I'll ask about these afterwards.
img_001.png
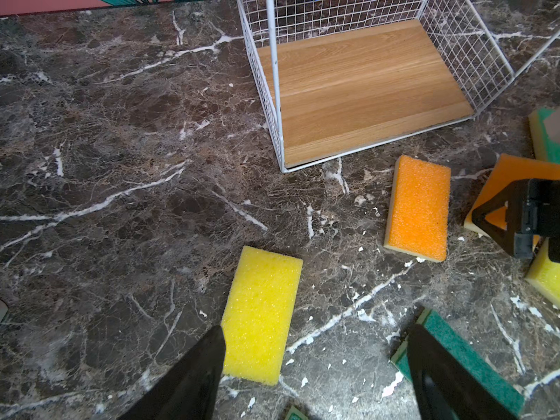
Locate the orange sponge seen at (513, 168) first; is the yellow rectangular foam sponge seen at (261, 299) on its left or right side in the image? Left.
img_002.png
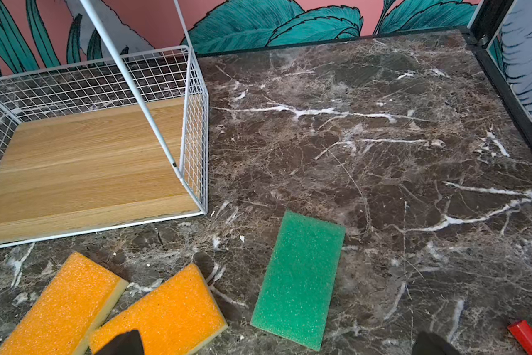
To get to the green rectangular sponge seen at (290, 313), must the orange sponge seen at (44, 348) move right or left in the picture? Right.
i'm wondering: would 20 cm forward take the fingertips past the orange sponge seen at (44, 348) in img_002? Yes.
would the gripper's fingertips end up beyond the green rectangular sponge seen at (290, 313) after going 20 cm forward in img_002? Yes.
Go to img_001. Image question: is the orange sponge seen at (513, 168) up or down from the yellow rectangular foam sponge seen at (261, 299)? Up.
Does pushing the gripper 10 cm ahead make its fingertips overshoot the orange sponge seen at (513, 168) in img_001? No.
